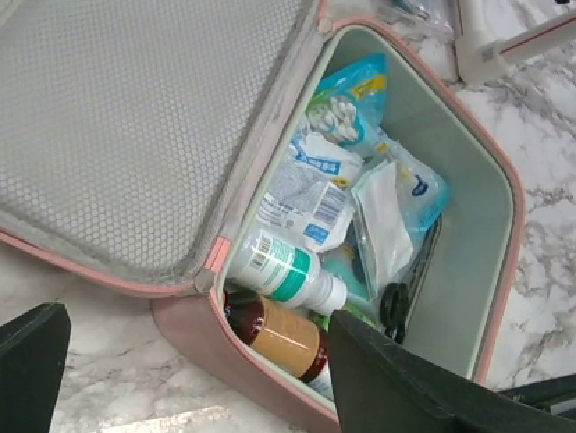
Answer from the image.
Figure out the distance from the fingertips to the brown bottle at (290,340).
roughly 8 in
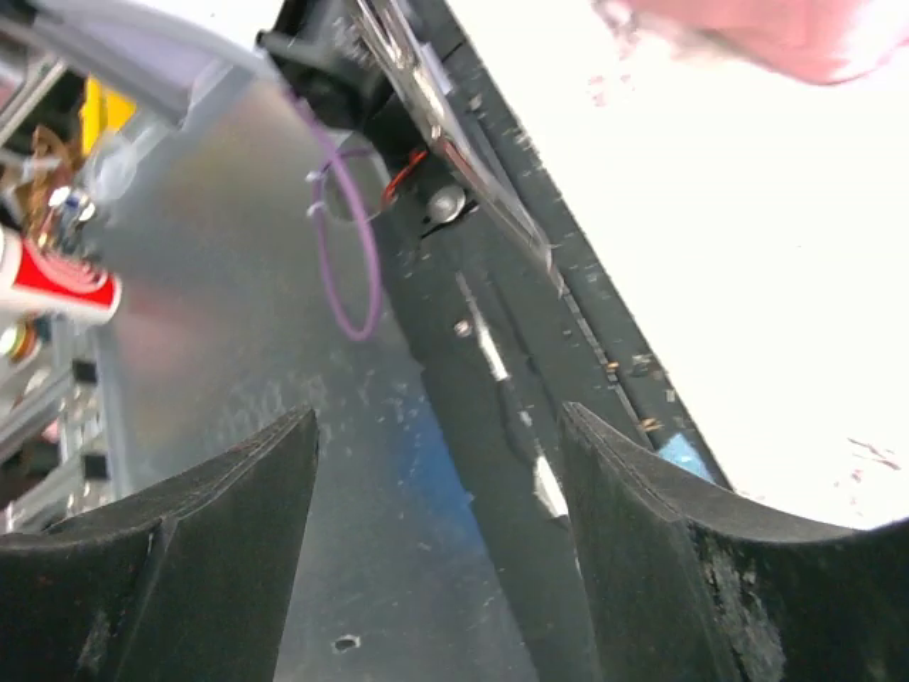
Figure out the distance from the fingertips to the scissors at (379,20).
roughly 12 in
